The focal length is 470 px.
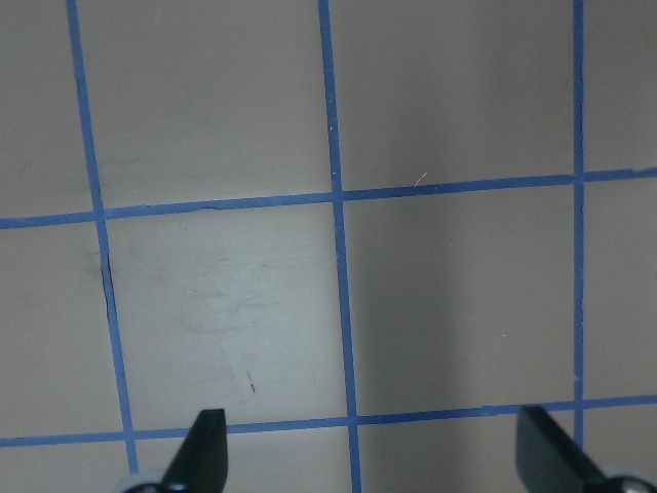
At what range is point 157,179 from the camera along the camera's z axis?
474 millimetres

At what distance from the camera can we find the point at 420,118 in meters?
0.465

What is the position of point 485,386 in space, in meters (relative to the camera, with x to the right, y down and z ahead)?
(0.160, 0.149, 0.501)

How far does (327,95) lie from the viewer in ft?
1.517

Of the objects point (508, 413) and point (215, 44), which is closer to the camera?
point (215, 44)

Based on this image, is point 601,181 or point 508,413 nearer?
point 601,181

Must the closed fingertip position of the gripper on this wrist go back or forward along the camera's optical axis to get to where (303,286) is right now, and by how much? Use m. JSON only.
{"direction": "forward", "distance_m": 0.327}

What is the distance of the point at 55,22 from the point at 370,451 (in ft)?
1.759

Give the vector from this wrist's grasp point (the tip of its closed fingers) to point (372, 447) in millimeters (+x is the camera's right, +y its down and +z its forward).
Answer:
(30, 158, 350)

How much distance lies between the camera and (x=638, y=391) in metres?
0.501

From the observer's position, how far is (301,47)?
17.98 inches

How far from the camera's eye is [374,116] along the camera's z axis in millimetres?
465

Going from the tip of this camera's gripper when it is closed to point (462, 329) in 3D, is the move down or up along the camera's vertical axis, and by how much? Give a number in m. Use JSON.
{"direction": "down", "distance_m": 0.028}

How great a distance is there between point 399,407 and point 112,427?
0.309 m

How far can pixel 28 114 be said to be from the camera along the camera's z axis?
465 mm

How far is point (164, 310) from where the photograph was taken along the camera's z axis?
0.491 m

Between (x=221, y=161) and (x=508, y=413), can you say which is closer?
(x=221, y=161)

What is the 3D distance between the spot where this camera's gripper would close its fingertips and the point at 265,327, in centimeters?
34.4

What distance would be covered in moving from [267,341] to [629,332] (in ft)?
1.238

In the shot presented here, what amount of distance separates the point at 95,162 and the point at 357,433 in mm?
388

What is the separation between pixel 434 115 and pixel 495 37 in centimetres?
9.2

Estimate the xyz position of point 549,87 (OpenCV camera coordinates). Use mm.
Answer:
(211, -153, 461)

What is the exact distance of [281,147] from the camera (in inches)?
18.47

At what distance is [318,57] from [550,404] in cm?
43.0

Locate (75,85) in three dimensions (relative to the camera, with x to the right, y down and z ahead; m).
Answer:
(-0.251, -0.156, 0.462)
